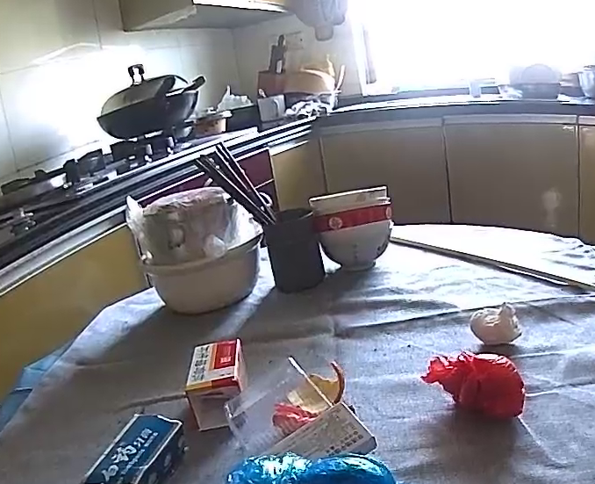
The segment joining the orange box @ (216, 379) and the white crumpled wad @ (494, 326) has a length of 276 mm.
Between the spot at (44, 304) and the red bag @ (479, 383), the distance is 704 mm.
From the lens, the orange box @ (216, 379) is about 469 mm away.
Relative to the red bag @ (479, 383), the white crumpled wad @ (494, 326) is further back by 106 mm.
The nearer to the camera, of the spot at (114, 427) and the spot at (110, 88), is the spot at (114, 427).
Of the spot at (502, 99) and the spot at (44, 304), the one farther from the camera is the spot at (502, 99).
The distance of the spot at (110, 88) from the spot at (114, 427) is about 1512 mm.
